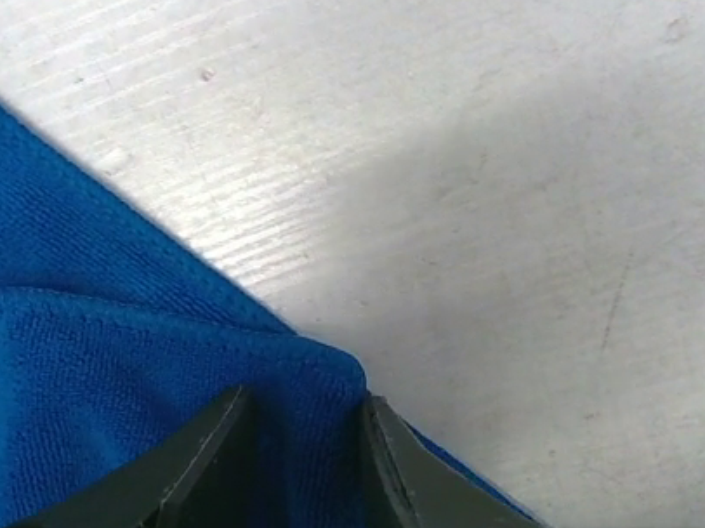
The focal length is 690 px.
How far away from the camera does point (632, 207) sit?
0.503 ft

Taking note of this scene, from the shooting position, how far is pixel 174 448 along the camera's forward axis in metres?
0.103

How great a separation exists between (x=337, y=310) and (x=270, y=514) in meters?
0.048

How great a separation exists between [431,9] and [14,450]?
0.436ft

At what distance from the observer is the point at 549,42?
0.501 ft

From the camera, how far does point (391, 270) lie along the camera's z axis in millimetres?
155

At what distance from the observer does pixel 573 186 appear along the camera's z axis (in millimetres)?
153

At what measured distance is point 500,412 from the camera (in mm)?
155

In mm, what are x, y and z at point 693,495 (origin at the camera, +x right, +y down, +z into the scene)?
(79, 53, 155)

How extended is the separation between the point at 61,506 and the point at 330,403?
73 millimetres

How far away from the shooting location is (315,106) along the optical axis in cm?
15.4

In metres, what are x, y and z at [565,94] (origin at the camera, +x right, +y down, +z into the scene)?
(0.046, -0.036, 0.153)

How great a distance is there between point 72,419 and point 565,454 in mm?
112

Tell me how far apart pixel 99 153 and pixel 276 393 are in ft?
0.222

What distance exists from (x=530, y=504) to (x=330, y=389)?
55mm

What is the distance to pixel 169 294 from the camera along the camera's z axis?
0.492 ft

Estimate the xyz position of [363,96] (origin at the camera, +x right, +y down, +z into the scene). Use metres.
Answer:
(0.002, -0.036, 0.154)

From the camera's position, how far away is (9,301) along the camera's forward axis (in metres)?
0.146
